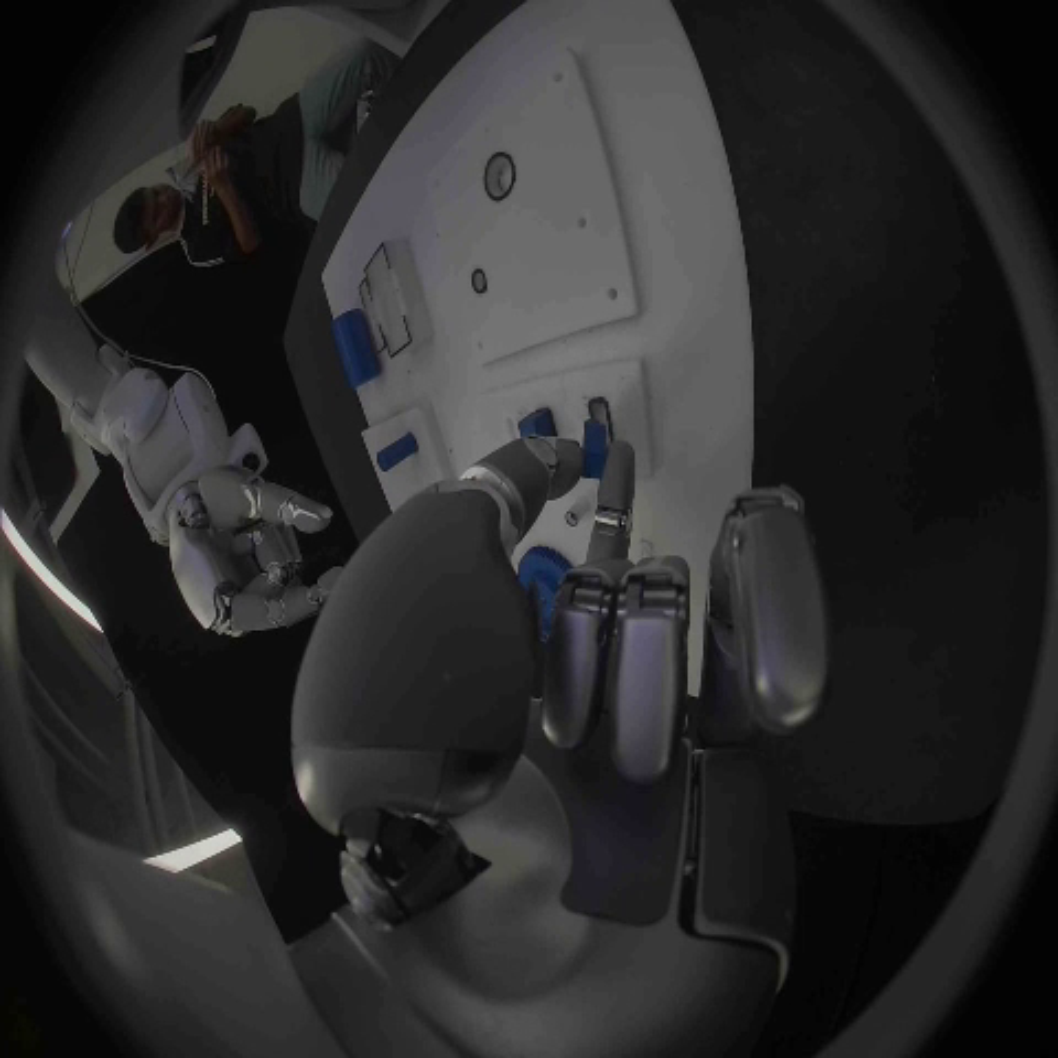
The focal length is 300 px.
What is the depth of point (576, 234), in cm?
11.0
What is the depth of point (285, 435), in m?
0.640
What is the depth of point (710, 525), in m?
0.145
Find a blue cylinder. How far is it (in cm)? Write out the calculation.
Pixel: (353, 342)
Edge pixels: (346, 311), (366, 379)
Span in pixels = sqrt((366 - 346)^2 + (379 - 311)^2) = 71 px
True span ≈ 5.6 cm
Distance from the camera = focal length * true span / span in pixels = 300 * 5.6 / 71 = 23.7 cm
